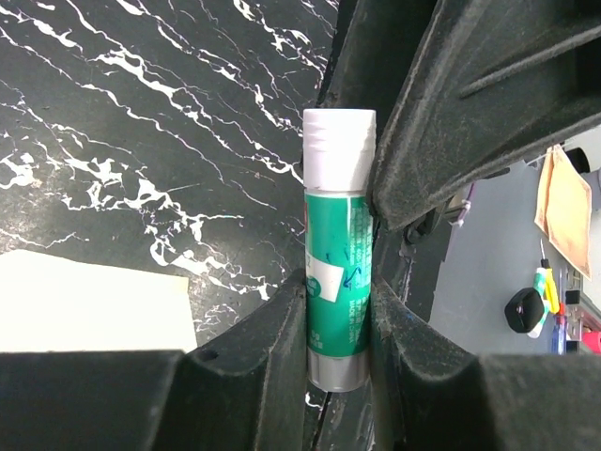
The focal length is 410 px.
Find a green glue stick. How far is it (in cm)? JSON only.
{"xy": [336, 129], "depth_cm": 10.2}
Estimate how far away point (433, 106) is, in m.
0.093
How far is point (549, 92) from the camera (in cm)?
11.3
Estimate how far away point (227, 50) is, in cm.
42.1
